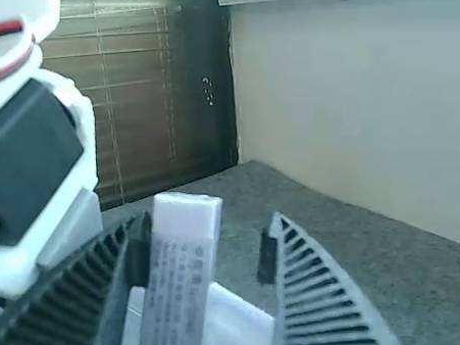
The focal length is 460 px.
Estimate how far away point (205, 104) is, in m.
0.709
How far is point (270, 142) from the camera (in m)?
0.651
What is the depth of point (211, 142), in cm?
72.7
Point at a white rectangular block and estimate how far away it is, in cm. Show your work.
Pixel: (175, 301)
Endpoints: (147, 286), (207, 292)
Apparent size = √((207 − 147)² + (292 − 286)²) = 60 px
Real size ≈ 1.5 cm
Depth = focal length × real size ÷ apparent size = 460 × 1.5 ÷ 60 = 11.5 cm
